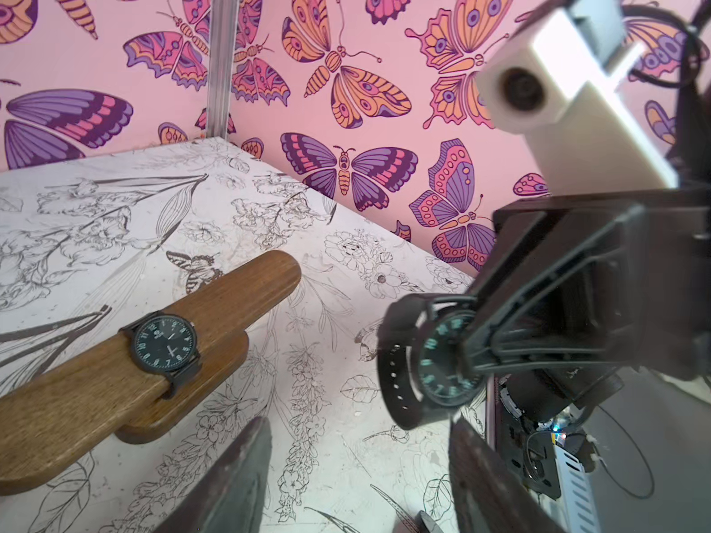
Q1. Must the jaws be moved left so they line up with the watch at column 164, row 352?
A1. yes

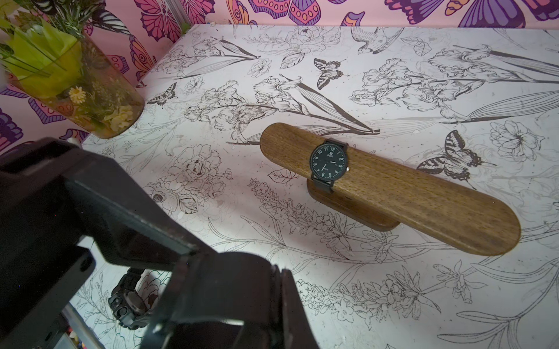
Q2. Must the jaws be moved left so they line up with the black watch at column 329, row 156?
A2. no

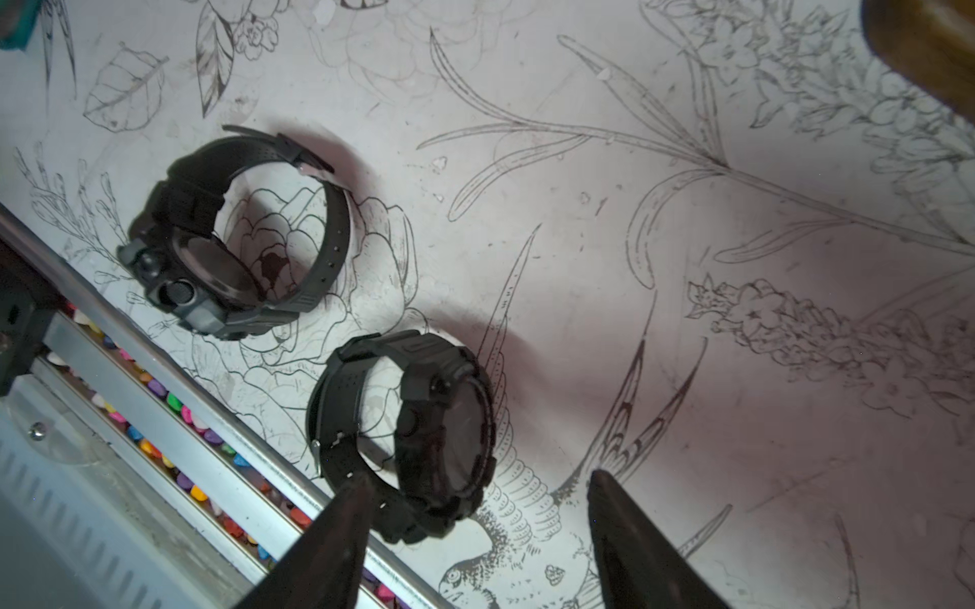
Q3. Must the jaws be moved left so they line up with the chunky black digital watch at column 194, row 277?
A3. yes

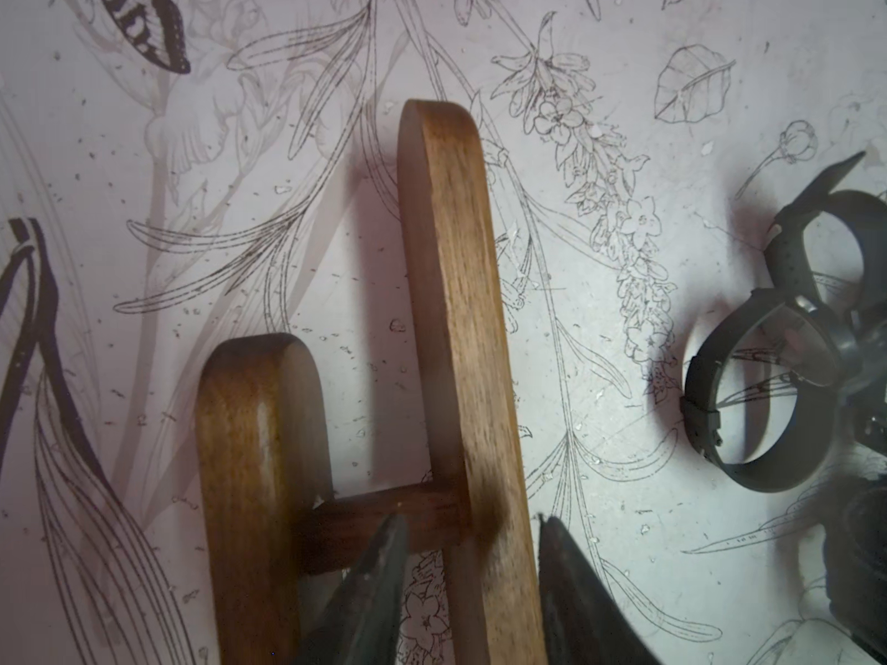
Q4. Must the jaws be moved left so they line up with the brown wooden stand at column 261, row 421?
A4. yes

